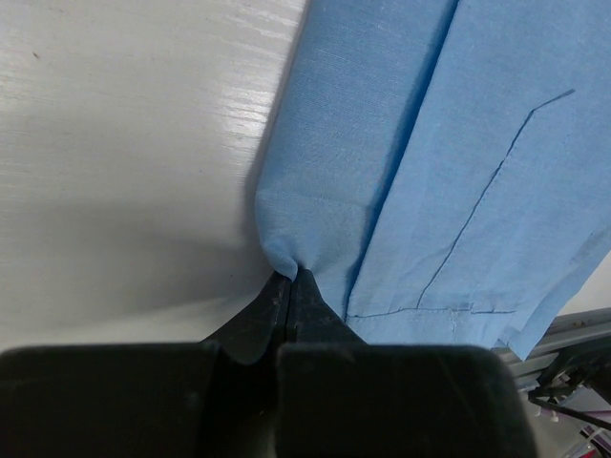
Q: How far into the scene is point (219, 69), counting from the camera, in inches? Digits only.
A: 3.7
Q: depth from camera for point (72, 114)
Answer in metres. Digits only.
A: 0.087
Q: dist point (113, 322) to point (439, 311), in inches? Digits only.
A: 6.2
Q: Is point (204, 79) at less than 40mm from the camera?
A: no
